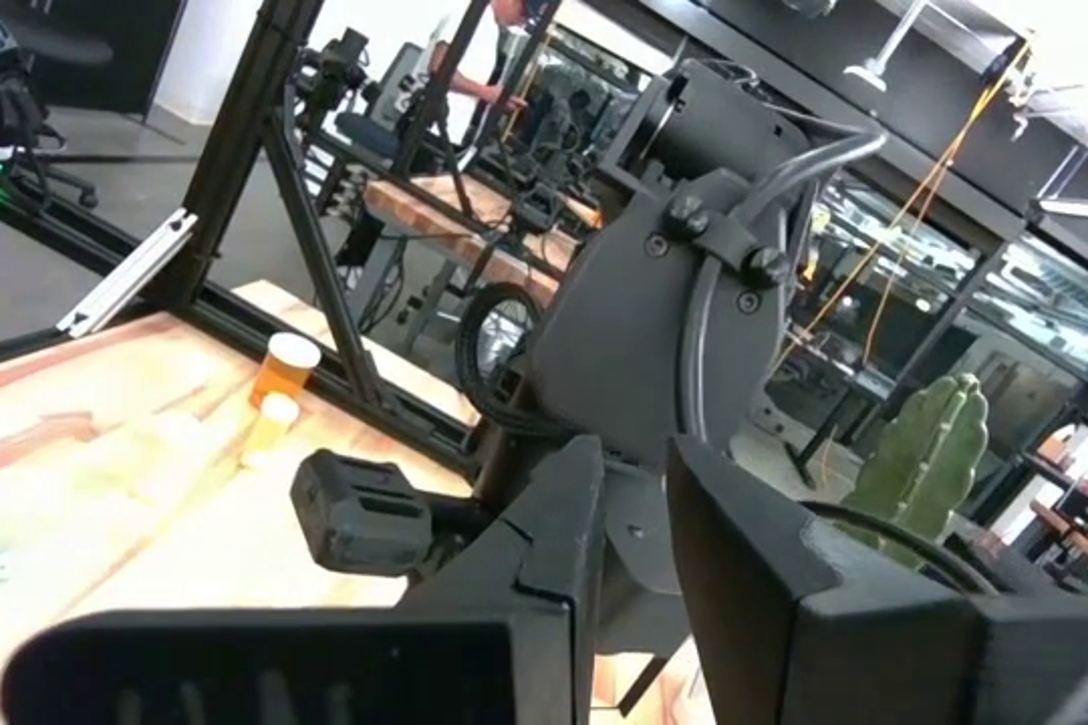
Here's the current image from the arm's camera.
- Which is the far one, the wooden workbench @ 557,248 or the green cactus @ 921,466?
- the wooden workbench
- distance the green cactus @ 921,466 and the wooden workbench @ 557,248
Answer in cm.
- 150.9 cm
